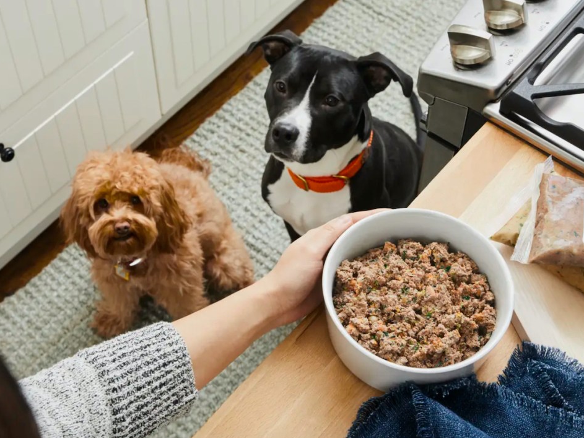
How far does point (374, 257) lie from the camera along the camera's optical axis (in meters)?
0.76

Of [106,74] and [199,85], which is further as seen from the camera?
[199,85]

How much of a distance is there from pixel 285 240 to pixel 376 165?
1.75ft

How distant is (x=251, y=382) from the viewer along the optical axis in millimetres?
725

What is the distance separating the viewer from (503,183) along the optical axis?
0.86 meters

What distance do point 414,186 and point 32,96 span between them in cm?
87

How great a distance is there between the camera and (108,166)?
1.38 metres

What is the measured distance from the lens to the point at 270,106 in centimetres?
133

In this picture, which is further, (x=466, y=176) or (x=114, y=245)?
(x=114, y=245)

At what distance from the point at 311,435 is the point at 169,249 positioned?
0.85 meters

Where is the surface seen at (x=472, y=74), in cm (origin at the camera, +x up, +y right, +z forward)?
(19, 24, 89)

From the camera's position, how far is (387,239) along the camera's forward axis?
769mm

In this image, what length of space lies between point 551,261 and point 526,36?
33 centimetres

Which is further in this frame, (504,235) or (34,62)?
(34,62)

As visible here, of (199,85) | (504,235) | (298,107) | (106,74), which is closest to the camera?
(504,235)

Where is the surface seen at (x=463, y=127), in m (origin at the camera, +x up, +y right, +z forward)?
(0.13, 0.25, 0.98)

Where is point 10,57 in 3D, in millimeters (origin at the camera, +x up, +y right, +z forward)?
(322, -563, 1344)

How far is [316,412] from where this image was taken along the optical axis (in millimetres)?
706

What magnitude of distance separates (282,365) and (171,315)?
0.97 m

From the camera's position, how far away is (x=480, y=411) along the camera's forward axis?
672 mm

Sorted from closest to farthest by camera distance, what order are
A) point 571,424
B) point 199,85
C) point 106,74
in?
point 571,424
point 106,74
point 199,85

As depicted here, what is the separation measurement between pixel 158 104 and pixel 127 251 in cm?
60

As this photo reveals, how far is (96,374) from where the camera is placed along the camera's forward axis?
2.37 feet
